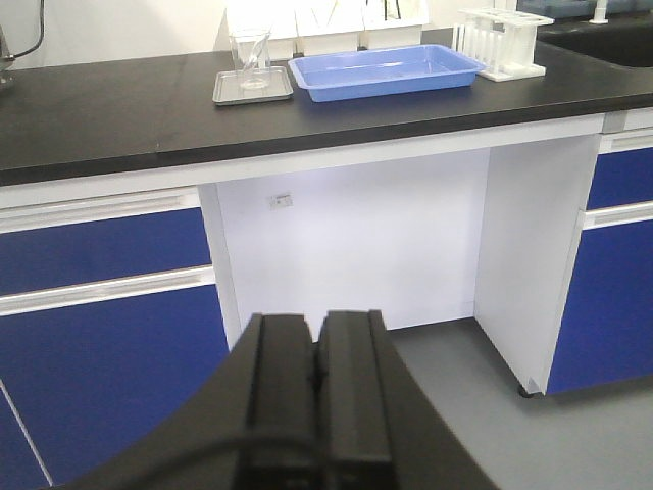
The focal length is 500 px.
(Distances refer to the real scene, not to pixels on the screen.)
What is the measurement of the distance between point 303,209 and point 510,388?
2.218ft

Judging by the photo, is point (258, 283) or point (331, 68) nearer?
point (331, 68)

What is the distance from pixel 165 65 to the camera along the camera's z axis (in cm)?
121.9

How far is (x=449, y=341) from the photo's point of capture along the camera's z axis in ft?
4.600

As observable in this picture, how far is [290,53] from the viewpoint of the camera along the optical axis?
3.884 feet

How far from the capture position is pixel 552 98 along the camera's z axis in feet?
2.590

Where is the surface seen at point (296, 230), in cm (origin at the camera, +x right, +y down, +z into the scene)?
(-3.1, 1.8, 124.1)

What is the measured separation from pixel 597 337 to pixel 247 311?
0.815 m

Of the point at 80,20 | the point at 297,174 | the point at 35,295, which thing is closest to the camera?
the point at 35,295

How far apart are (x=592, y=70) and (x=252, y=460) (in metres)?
1.035

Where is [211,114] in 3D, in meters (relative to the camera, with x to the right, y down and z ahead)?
(-0.164, -0.182, 0.851)

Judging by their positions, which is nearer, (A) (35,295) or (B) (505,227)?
(A) (35,295)

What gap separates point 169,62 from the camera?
125.4 cm

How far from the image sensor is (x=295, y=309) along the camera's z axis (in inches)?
53.30

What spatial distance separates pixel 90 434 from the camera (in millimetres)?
954

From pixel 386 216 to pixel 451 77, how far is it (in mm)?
470

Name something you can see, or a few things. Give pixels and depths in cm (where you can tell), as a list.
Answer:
- beaker (250, 56)
- rack (502, 43): 91.5 cm

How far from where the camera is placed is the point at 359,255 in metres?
1.307
